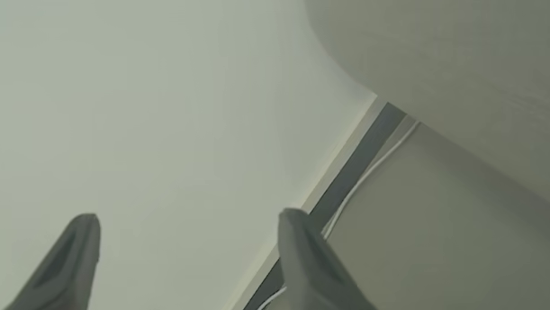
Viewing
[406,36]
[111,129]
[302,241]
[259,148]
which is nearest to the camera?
[302,241]

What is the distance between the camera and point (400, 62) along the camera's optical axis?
1.035 ft

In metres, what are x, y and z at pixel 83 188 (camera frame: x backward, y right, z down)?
(-0.657, -0.302, 0.051)

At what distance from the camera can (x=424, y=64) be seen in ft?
0.96

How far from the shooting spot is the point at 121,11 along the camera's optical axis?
564 millimetres

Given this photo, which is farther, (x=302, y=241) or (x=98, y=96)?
(x=98, y=96)

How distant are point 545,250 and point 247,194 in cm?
41.3

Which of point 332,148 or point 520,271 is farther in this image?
point 332,148

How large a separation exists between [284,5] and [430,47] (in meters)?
0.40

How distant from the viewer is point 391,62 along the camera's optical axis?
0.33m

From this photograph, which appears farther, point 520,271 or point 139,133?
point 139,133

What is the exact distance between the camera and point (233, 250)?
2.696ft

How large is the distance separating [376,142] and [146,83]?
401 mm

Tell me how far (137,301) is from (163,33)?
50.2 centimetres

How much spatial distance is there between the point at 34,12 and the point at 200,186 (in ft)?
1.18

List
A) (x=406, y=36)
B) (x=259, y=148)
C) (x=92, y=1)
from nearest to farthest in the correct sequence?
(x=406, y=36), (x=92, y=1), (x=259, y=148)

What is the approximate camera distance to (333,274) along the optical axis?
9.0 cm

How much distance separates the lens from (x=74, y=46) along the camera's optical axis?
561 millimetres

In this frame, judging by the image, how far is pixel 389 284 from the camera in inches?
27.18

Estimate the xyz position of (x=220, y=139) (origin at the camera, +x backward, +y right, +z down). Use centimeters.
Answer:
(-70.4, -8.7, -2.6)

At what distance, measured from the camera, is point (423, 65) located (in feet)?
0.96

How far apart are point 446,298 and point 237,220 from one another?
0.34 meters

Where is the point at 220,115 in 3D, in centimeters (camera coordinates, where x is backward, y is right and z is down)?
(-68.5, -8.5, -6.1)
